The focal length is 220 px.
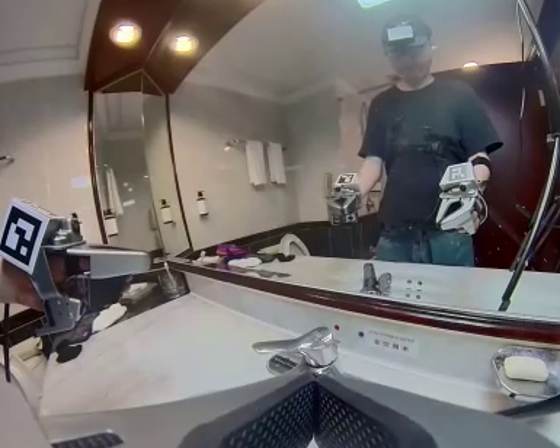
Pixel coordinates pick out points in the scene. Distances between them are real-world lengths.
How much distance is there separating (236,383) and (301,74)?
217.3 centimetres

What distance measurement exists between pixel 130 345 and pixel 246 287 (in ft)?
1.315

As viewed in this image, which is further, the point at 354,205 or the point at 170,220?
the point at 170,220

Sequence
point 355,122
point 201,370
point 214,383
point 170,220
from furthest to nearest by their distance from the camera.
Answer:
point 355,122 > point 170,220 > point 201,370 > point 214,383

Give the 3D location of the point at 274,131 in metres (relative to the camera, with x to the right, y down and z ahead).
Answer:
(-0.068, -0.858, 2.033)

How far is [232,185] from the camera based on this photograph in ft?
5.685

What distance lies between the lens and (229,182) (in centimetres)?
171.5

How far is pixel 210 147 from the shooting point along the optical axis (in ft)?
5.318

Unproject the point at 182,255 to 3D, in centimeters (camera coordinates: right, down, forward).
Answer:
(-63.6, 18.8, 139.6)

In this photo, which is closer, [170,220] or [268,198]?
[170,220]

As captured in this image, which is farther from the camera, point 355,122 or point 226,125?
point 355,122

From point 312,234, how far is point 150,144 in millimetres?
1546

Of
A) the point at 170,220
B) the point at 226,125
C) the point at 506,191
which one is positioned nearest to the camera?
the point at 506,191

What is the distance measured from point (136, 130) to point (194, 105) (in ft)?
1.432

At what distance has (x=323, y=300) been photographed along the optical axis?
387 millimetres

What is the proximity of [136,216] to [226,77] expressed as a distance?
1245mm

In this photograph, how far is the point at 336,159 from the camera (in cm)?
189.1

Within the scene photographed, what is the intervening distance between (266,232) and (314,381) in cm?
188.5

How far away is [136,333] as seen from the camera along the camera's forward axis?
2.000ft

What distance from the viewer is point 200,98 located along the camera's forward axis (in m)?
1.567

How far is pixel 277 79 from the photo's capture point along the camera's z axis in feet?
6.074

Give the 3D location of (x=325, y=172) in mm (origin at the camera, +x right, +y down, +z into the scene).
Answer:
(400, -477, 1980)

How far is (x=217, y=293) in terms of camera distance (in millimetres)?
729
